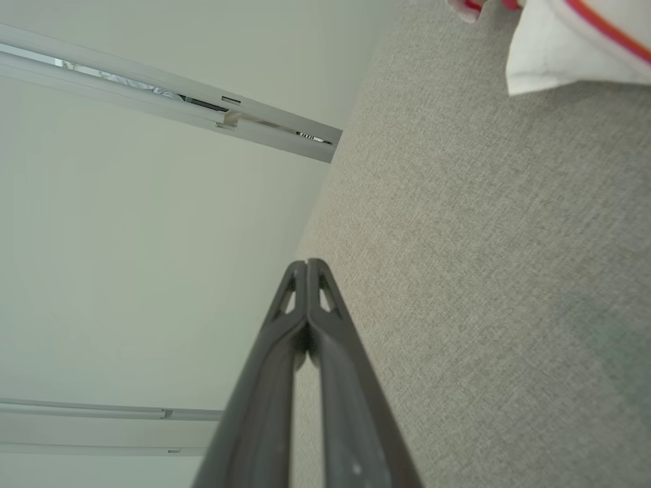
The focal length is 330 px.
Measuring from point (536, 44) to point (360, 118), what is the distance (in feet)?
0.750

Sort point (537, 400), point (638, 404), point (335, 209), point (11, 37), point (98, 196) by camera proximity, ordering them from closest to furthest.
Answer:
point (638, 404) → point (537, 400) → point (335, 209) → point (11, 37) → point (98, 196)

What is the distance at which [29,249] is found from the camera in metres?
0.640

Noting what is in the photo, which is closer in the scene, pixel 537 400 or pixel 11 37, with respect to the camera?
pixel 537 400

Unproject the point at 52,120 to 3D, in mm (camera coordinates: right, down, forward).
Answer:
(-476, -217, 529)

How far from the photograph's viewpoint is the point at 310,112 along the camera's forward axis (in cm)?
65.6

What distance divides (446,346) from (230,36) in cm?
59.3

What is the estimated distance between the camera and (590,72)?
0.119m

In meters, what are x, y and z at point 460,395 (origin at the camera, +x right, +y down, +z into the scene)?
(0.064, 0.073, 0.165)

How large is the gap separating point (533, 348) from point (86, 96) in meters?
0.684

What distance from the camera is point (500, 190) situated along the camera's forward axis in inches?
6.59

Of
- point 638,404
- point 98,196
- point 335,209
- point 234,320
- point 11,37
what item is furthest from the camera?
point 234,320

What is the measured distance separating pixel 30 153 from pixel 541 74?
0.753 meters

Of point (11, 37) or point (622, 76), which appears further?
point (11, 37)

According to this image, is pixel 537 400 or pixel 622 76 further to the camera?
pixel 537 400

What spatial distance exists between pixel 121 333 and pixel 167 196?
1.290ft

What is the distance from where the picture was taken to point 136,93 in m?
0.540

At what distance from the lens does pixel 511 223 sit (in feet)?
0.521

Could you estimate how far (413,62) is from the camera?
26.7 centimetres

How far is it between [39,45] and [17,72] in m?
0.059

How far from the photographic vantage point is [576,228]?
134 millimetres

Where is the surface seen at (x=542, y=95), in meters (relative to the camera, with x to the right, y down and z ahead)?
(0.098, -0.067, 0.156)

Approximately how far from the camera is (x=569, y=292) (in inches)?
5.22
